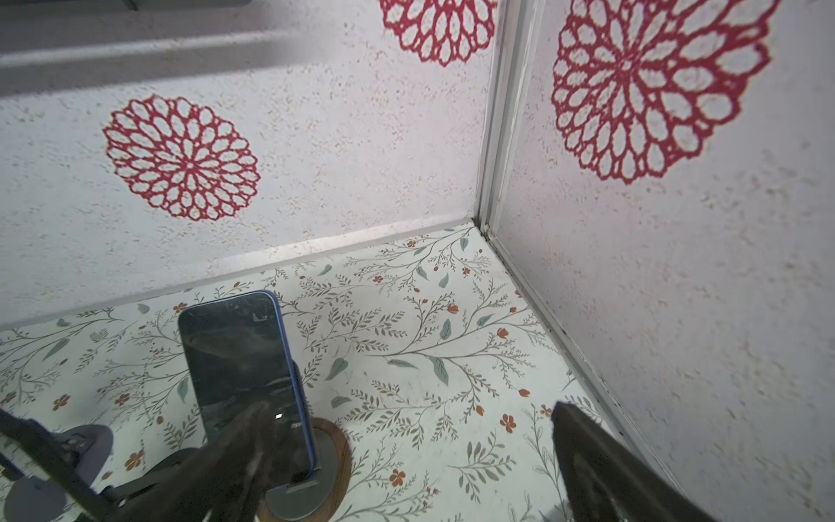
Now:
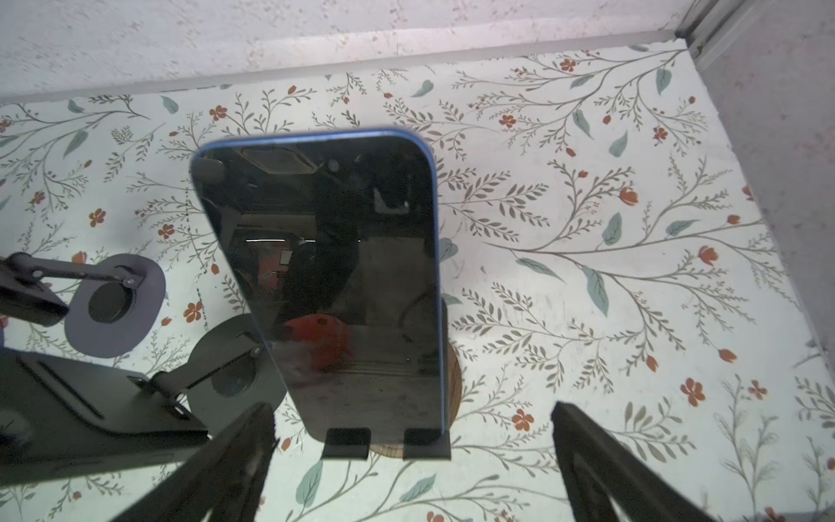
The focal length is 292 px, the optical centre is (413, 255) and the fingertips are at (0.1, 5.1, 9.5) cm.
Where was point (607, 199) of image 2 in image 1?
[440, 312]
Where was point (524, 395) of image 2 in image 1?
[397, 457]
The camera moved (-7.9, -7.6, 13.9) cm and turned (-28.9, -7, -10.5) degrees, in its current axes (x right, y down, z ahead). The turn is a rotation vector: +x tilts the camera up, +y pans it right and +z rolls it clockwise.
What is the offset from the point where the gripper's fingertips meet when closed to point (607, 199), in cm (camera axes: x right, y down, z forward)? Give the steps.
Match in image 1: (440, 312)
Lens distortion: small
Without the rotation = (440, 312) rotated by (28.9, 7, 10.5) degrees = (481, 169)
Disparity in x = 481 − 607 = -126 px
Pixels from centre = 481 − 413 = 68 px
Depth = (focal length × move right − pixels from centre × move ahead) / disparity = (292 × (-7.9) − 68 × 13.9) / (-126) = (-2306.8 − 945.2) / (-126) = -3252 / (-126) = 25.8 cm
Right of the camera ≈ 17.1 cm
Down from the camera ≈ -4.7 cm
Offset = (right, down, depth) − fingertips = (17.1, -4.7, 25.8) − (0.1, 5.1, 9.5) = (17.0, -9.8, 16.3) cm
If I closed now, would that point be between the fingertips? no
